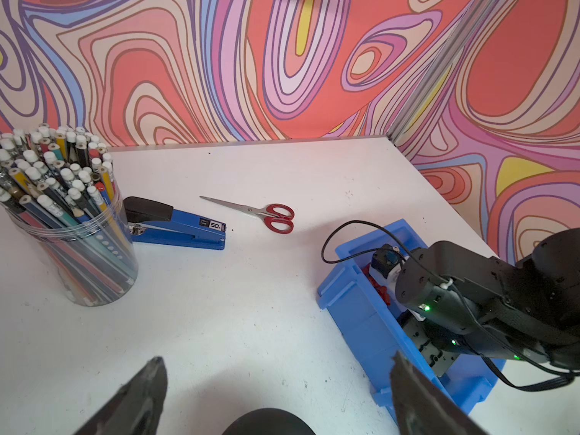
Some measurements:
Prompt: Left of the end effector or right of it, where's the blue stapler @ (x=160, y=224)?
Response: Left

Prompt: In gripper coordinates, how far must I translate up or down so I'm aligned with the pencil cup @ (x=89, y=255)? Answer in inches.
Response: Down 2.0 inches

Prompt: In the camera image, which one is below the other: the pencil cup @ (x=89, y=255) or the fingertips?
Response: The fingertips

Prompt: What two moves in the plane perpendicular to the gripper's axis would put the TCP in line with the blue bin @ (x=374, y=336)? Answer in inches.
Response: Right 5.1 inches, down 7.3 inches

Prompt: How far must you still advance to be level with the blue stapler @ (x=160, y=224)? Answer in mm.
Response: Roughly 265 millimeters

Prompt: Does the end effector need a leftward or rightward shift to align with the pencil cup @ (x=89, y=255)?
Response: Left

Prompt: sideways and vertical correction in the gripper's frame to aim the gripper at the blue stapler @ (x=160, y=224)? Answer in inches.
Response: Left 6.4 inches, down 3.0 inches

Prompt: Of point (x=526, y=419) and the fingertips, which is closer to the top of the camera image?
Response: The fingertips

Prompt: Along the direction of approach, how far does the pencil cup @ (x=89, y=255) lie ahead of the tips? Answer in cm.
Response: Roughly 15.2 centimeters

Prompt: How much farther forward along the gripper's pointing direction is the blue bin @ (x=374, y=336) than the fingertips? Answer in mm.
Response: Roughly 178 millimeters

